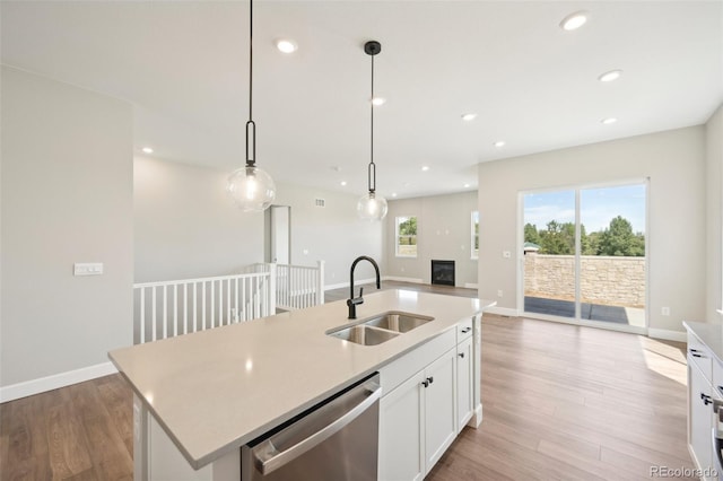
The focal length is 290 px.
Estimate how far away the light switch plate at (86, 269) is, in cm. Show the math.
Endpoints: (72, 269), (103, 268)
Real size ≈ 29.7 cm
Size in the image = √((103 − 72)² + (269 − 268)²) = 31 px
Depth = focal length × real size ÷ size in the image = 290 × 29.7 ÷ 31 = 277.8 cm
